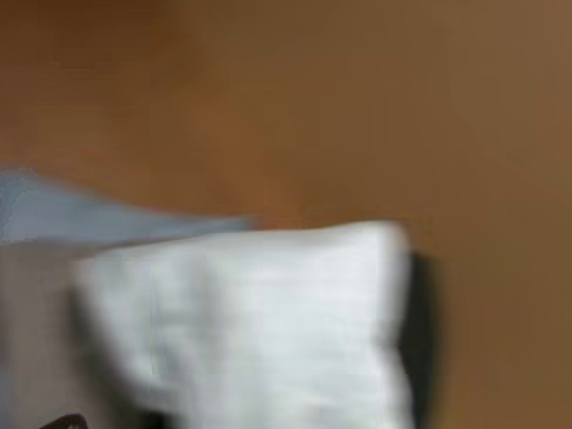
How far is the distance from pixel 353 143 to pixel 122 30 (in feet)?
0.740

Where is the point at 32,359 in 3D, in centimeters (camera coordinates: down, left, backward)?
(7.0, 12.0, -29.4)

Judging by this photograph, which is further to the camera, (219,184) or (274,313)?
(219,184)

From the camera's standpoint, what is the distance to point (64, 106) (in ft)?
1.509

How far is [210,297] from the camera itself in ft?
0.914

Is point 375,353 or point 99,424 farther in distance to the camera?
point 375,353

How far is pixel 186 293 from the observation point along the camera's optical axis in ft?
0.919

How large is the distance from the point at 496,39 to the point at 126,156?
1.011ft

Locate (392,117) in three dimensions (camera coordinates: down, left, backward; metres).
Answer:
(-0.086, -0.096, -0.507)

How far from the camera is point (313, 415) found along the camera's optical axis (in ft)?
0.938

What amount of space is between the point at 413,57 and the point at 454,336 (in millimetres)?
269

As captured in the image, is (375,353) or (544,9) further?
(544,9)

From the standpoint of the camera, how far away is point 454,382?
1.852 feet

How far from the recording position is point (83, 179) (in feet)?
1.462

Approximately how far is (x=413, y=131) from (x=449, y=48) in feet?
0.253

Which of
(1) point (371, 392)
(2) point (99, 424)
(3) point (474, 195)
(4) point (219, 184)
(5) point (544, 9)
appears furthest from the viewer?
(4) point (219, 184)

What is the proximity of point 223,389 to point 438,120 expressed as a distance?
31.7 cm

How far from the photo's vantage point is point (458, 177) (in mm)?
492

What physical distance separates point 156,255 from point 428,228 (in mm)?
305

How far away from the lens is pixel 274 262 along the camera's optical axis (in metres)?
0.299

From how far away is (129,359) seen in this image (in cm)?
26.7

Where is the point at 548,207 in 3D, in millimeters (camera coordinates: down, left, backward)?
(-7, -221, -457)

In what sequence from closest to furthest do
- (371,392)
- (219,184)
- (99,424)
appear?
1. (99,424)
2. (371,392)
3. (219,184)
